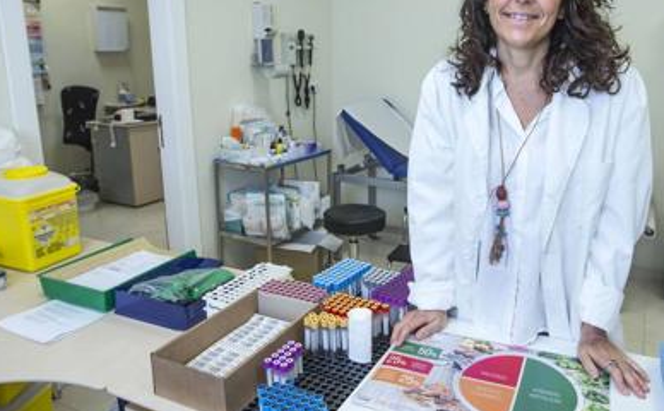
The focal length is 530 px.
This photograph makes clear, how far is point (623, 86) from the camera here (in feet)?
3.53

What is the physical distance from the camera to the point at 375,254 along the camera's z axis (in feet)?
12.8

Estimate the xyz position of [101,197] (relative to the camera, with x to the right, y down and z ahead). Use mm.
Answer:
(-2169, -83, 5265)

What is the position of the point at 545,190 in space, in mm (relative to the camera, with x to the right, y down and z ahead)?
(465, -32, 1128)

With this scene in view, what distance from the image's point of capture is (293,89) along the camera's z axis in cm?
372

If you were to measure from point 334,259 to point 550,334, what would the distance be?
216 centimetres

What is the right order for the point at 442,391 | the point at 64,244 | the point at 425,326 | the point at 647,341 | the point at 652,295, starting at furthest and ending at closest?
the point at 652,295, the point at 647,341, the point at 64,244, the point at 425,326, the point at 442,391

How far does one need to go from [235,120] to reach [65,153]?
3024 millimetres

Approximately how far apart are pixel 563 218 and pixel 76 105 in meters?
4.94

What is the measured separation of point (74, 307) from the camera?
5.30 ft

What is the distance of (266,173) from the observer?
9.30ft

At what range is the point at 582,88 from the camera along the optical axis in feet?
3.56

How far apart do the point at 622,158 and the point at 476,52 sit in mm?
394

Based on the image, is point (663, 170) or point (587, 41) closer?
point (587, 41)

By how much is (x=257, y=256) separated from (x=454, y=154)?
2377 mm

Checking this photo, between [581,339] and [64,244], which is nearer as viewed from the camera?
[581,339]

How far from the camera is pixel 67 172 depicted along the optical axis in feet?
18.1

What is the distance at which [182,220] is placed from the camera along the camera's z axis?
299 cm

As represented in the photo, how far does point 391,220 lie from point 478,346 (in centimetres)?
314

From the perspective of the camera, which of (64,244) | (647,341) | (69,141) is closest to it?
(64,244)

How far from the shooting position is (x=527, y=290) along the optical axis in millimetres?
1178

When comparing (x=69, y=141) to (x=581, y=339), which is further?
(x=69, y=141)

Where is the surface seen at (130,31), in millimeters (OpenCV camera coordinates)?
(-2097, -1833, 5703)
